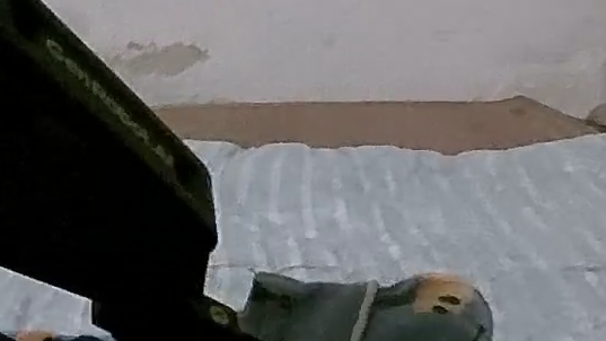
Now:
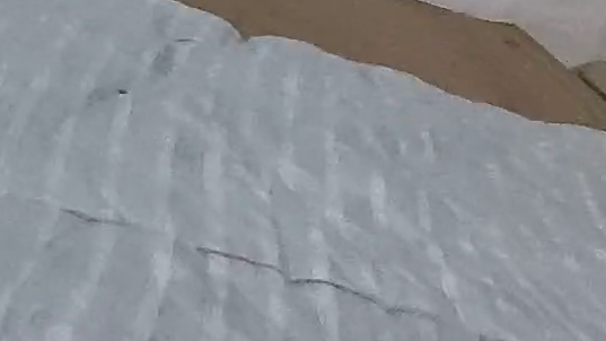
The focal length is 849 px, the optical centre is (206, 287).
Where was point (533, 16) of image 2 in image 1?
[536, 83]
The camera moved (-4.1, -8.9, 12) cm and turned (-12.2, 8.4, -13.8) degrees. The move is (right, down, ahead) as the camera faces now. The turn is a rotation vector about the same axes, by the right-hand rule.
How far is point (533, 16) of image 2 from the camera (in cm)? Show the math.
Same point in image 1: (536, 83)
Lens distortion: too large to triangulate
Depth ≈ 124.8 cm
